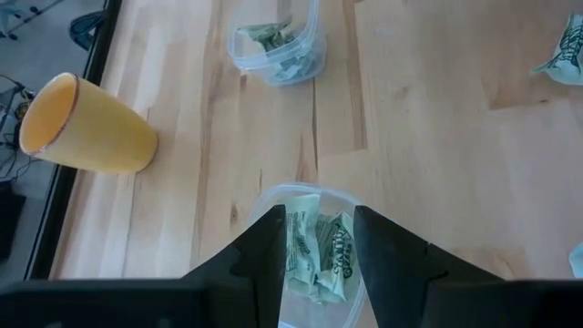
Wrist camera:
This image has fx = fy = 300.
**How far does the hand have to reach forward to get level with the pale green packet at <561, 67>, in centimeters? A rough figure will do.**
Roughly 10 centimeters.

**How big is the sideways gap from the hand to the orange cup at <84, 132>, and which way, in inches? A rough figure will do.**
8 inches left, more or less.

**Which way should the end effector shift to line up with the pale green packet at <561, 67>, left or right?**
Right, no doubt.

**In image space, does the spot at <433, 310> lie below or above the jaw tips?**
The spot at <433, 310> appears below the jaw tips in the picture.

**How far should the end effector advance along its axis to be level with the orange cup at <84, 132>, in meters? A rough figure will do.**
About 0.17 meters.

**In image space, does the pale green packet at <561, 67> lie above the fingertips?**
Yes.

